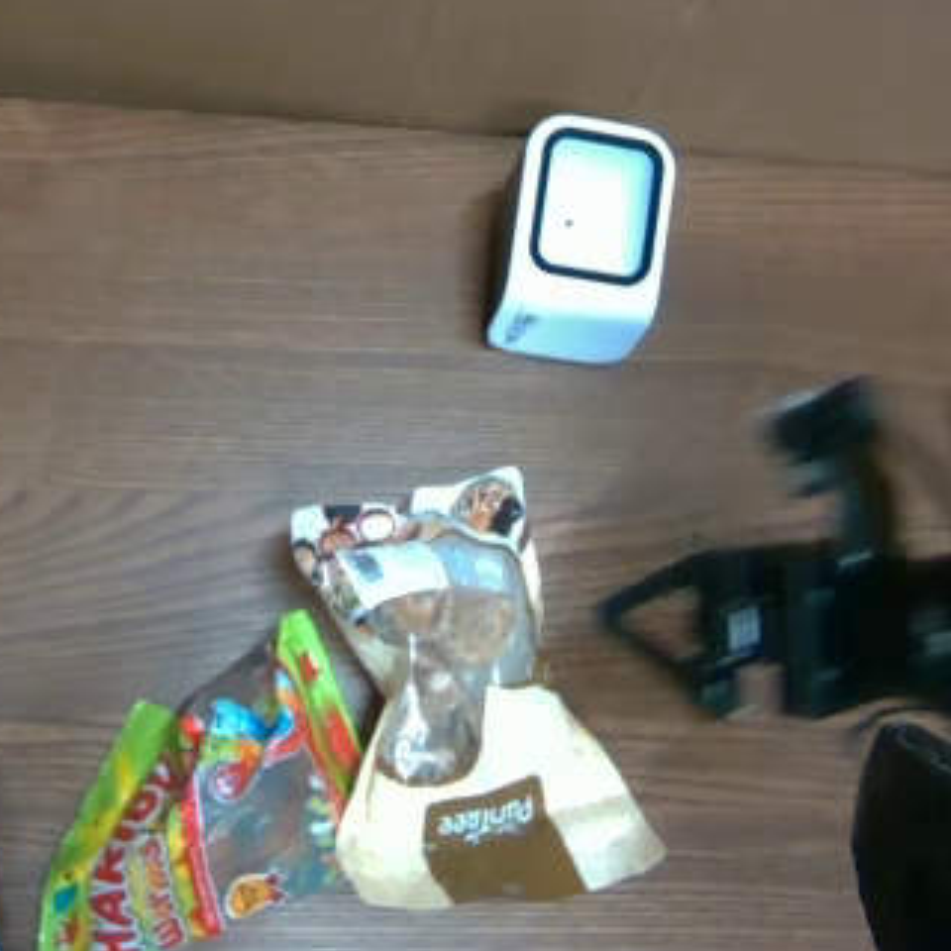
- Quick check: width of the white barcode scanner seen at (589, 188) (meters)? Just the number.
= 0.092
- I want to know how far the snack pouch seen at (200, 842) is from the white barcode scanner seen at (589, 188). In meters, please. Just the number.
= 0.402
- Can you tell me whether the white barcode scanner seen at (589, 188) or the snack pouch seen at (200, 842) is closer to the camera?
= snack pouch
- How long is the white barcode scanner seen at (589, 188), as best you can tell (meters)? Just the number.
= 0.138
